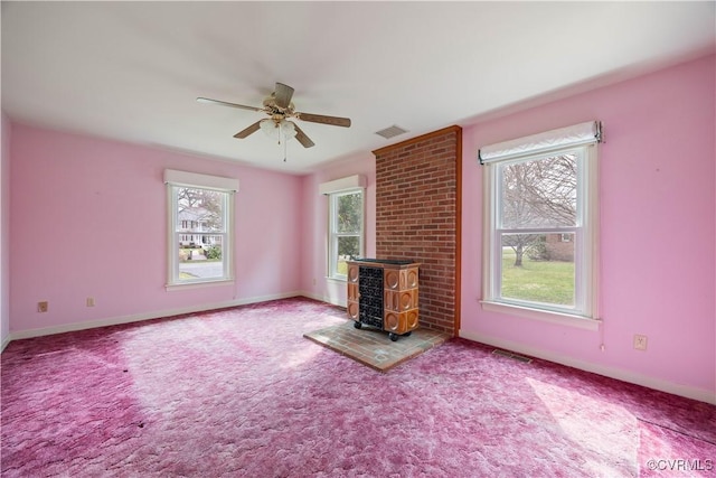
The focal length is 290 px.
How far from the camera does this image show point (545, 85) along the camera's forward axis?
7.62 ft

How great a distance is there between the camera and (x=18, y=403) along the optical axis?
1962 mm

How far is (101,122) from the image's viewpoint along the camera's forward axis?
3.04m

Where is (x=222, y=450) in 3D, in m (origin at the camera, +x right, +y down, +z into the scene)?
(-0.72, 1.12, 1.55)

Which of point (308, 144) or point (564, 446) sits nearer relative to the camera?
point (564, 446)

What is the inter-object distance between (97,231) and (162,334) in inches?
60.1

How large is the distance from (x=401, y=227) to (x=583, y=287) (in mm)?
1967

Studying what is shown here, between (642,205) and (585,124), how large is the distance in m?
0.75

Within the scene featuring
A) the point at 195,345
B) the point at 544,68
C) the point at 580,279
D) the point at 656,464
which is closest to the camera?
the point at 656,464

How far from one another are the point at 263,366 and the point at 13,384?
179cm

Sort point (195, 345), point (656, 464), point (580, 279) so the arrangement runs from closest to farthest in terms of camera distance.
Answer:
1. point (656, 464)
2. point (580, 279)
3. point (195, 345)

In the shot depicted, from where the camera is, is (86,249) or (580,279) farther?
(86,249)

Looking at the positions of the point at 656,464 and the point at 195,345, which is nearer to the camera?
the point at 656,464

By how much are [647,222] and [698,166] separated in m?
0.44

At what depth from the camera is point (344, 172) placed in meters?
4.69

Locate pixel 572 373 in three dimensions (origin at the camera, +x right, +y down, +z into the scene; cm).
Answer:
(174, 109, 238)

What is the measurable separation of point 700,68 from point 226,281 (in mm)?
5453

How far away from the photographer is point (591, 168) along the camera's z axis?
2.40 m

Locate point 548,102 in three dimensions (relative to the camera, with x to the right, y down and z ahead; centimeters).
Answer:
(170, -122, 261)

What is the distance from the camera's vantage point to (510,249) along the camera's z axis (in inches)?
117

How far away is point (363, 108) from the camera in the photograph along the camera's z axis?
8.99 ft

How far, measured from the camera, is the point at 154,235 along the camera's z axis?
397cm

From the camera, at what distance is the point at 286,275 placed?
541cm
